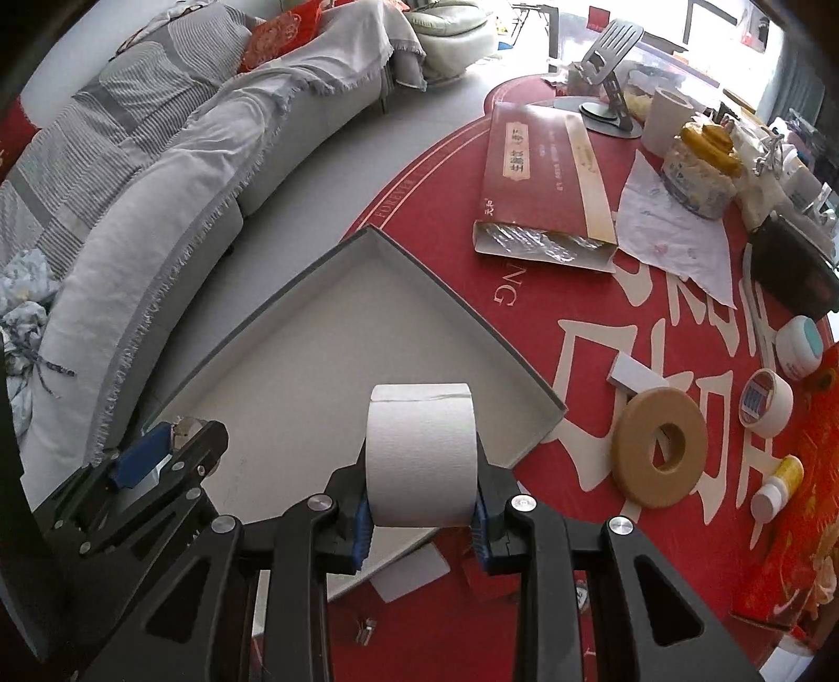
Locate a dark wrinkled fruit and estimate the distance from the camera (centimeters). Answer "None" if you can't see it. None
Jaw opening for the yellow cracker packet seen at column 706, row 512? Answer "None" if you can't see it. None
Point to a white tape roll. Answer "None" if you can't see it. column 420, row 451
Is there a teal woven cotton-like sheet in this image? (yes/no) no
